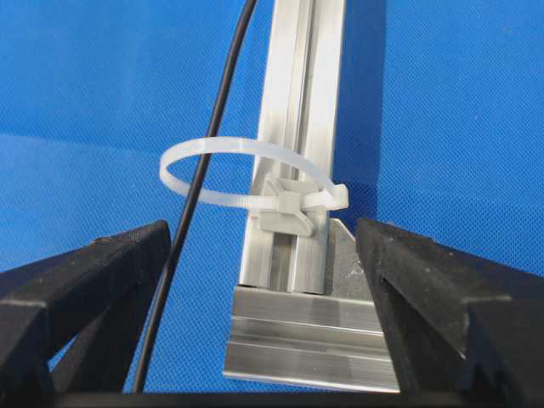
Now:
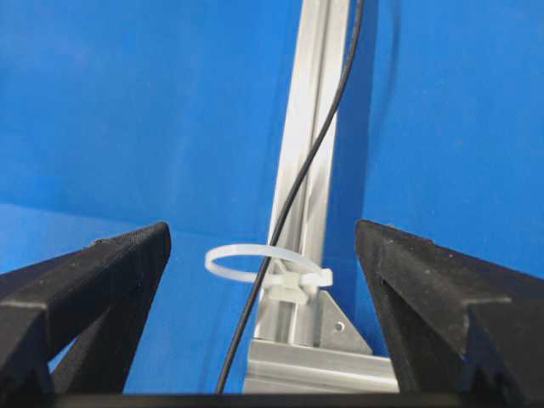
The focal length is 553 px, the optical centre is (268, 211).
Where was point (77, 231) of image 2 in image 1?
[2, 152]
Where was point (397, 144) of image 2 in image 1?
[427, 30]
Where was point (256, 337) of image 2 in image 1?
[241, 283]
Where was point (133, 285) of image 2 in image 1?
on the gripper
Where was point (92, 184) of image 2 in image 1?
[21, 92]
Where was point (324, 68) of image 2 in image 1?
out of view
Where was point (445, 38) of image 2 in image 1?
out of view
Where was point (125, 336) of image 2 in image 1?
on the gripper
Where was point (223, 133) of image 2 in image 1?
[196, 22]
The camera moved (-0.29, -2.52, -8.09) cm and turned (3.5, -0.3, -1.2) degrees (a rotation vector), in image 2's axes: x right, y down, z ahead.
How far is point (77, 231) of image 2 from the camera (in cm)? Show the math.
Match in image 1: (2, 152)
Lens distortion: small
Corrected for the turn = (2, 152) rotated by (-3.5, 0.3, 1.2) degrees = (8, 181)
Shift in x = 8 - 77 = -69 px
Pixels from centre = 8 - 268 = -260 px
Depth = (focal length · move right - pixels from centre · move ahead) / shift = (553 · (-0.29) - (-260) · (-8.09)) / (-69) = (-160.37 - 2103.4) / (-69) = -2263.77 / (-69) = 32.8 cm
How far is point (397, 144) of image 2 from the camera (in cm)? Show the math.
Match in image 1: (427, 30)
Lens distortion: small
Corrected for the turn = (427, 30) rotated by (-3.5, 0.3, 1.2) degrees = (431, 70)
Shift in y = 70 - 144 = -74 px
Pixels from centre = 70 - 211 = -141 px
Depth = (focal length · move down - pixels from centre · move ahead) / shift = (553 · (-2.52) - (-141) · (-8.09)) / (-74) = (-1393.56 - 1140.69) / (-74) = -2534.25 / (-74) = 34.2 cm
